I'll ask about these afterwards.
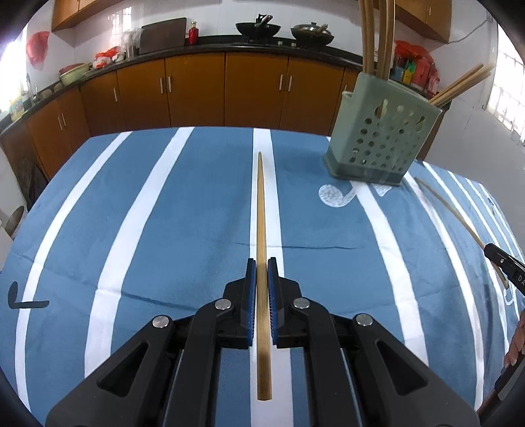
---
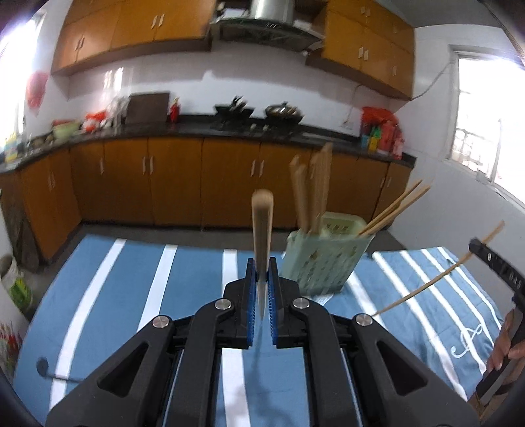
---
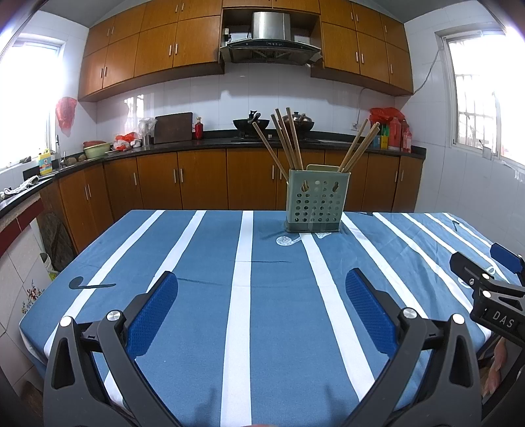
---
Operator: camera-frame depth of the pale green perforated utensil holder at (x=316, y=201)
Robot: 43.3 cm
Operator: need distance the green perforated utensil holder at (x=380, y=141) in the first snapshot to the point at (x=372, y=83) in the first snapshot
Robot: 8.1 cm
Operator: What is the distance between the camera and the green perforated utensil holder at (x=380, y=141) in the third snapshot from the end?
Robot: 21.4 cm
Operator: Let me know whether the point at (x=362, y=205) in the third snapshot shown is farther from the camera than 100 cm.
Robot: yes
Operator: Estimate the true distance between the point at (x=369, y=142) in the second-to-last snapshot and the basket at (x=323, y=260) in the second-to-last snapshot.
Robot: 199.1 cm
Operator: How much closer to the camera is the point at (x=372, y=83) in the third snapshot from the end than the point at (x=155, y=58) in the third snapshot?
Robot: 107.4 cm
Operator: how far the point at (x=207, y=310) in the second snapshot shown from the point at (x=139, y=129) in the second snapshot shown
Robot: 156.0 cm
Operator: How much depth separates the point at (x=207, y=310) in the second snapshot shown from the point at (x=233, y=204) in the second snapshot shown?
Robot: 141.7 cm
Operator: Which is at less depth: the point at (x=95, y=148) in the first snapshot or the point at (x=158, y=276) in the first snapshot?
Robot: the point at (x=158, y=276) in the first snapshot
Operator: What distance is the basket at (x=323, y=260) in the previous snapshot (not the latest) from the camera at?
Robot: 30.7 cm
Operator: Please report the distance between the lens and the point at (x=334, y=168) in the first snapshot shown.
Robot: 25.6 cm
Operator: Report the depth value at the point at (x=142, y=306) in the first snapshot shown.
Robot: 12.6 cm
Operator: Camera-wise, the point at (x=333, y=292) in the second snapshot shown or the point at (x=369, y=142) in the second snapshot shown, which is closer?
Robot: the point at (x=333, y=292) in the second snapshot shown
